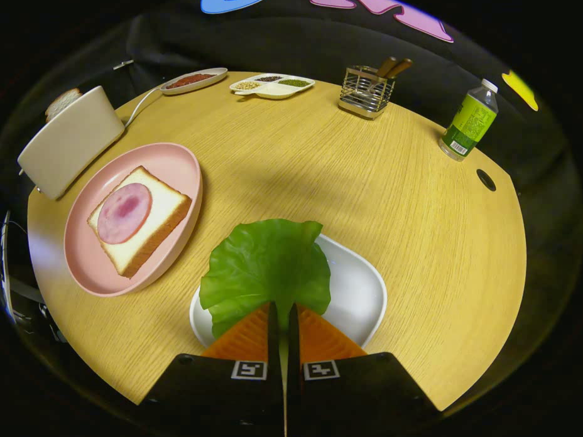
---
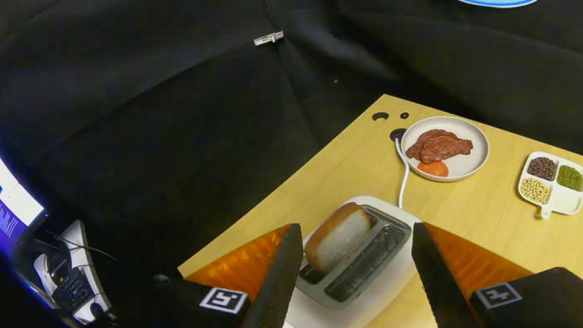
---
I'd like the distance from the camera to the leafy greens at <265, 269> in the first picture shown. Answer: Its depth is about 153 mm.
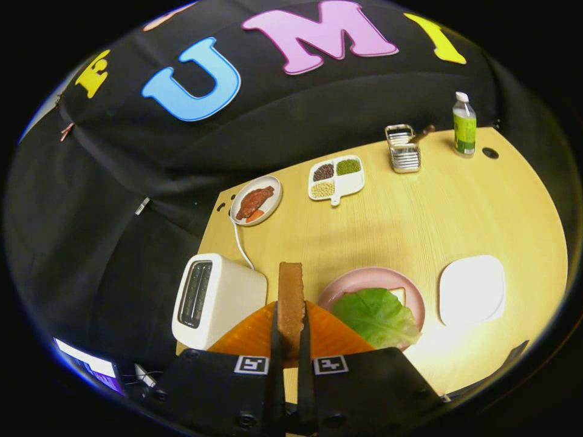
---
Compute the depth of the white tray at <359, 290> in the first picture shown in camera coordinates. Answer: I'd estimate 159 mm.
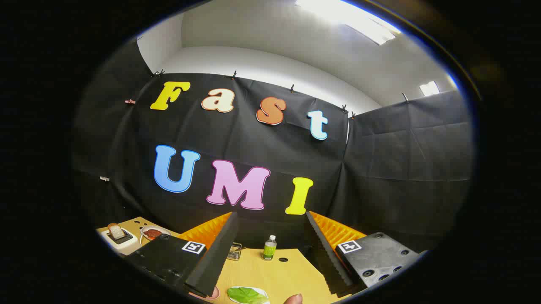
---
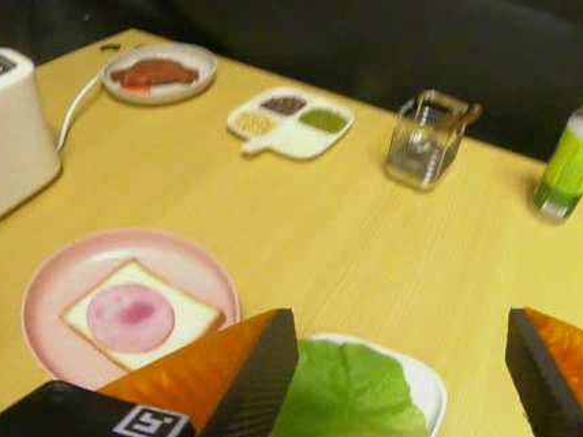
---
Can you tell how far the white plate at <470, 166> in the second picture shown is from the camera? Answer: About 478 mm from the camera.
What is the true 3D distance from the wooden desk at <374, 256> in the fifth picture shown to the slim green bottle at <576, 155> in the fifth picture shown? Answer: It's about 276 mm.
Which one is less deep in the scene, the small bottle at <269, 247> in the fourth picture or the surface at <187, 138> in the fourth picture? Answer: Going with the small bottle at <269, 247> in the fourth picture.
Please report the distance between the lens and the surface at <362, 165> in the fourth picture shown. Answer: Roughly 879 mm from the viewpoint.
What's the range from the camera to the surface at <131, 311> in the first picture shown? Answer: Somewhere near 142 mm.
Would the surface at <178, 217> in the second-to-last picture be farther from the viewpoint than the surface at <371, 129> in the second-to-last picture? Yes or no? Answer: No
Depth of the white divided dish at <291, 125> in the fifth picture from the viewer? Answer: Somewhere near 629 mm.
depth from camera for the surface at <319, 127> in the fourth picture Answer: Somewhere near 1027 mm.
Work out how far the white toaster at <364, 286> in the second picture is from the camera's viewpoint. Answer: Depth: 256 mm.
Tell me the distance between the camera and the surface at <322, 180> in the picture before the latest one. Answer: Roughly 963 mm from the viewpoint.
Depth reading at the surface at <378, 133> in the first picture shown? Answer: Somewhere near 290 mm.
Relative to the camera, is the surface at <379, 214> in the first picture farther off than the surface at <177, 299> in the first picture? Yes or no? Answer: Yes
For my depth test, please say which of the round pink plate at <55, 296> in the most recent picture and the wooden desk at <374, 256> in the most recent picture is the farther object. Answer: The wooden desk, I'd say.
